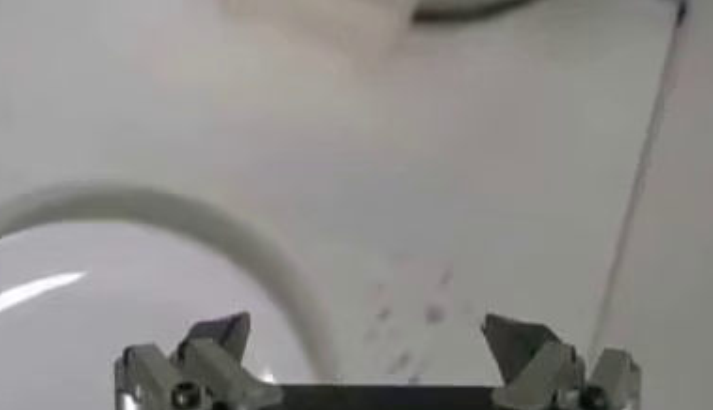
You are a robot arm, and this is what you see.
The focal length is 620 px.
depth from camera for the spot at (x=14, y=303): around 413 millimeters
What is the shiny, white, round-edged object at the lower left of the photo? A plate or bowl
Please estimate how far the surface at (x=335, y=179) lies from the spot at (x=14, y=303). around 242 millimeters
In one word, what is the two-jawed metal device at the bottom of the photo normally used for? Gripping
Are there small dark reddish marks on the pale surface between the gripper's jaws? Yes, there are several small dark reddish marks there.
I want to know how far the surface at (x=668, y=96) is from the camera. around 543 millimeters
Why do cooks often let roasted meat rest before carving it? Resting helps the meat keep its juices when it is cut.
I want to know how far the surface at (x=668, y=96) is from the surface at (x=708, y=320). around 203 millimeters
